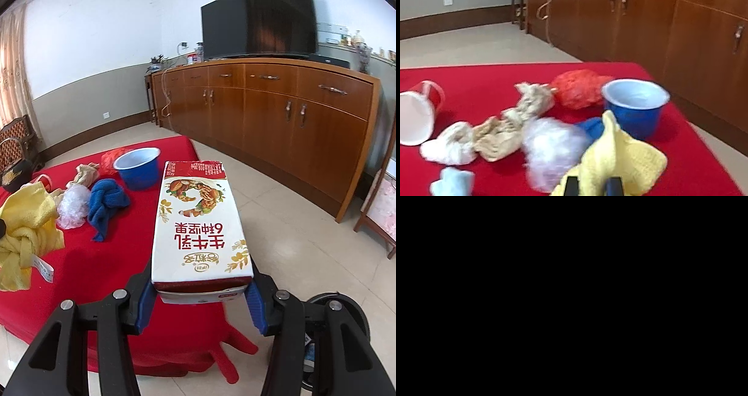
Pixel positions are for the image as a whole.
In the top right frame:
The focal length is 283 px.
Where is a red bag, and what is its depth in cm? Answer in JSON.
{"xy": [577, 88], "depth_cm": 39.9}
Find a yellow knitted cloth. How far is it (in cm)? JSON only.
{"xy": [621, 163], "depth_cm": 13.3}
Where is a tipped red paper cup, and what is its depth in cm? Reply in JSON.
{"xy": [413, 113], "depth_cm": 31.0}
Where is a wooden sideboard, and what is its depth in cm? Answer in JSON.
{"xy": [716, 29], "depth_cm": 110.0}
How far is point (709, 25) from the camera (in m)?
1.12
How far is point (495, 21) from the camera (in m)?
2.75
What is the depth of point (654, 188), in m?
0.29
